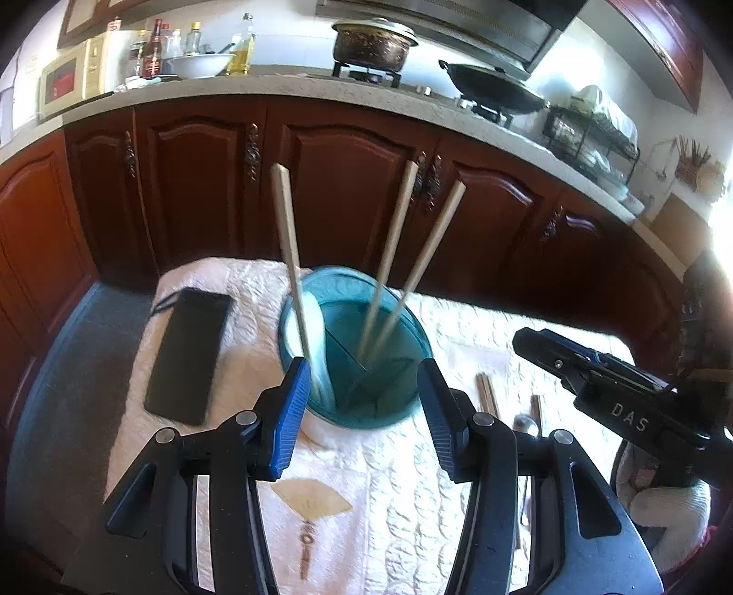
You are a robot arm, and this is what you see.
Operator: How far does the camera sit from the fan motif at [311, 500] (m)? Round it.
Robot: 0.21m
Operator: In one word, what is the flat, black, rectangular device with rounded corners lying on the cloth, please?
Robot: Phone
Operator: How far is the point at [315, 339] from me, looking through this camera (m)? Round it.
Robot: 0.22m
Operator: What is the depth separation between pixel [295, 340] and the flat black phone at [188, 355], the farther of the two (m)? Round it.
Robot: 0.08m
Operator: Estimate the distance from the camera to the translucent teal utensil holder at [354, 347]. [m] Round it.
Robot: 0.25m
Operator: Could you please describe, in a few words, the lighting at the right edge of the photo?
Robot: Very bright and overexposed
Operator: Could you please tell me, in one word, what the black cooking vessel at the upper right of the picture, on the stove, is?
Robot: Wok
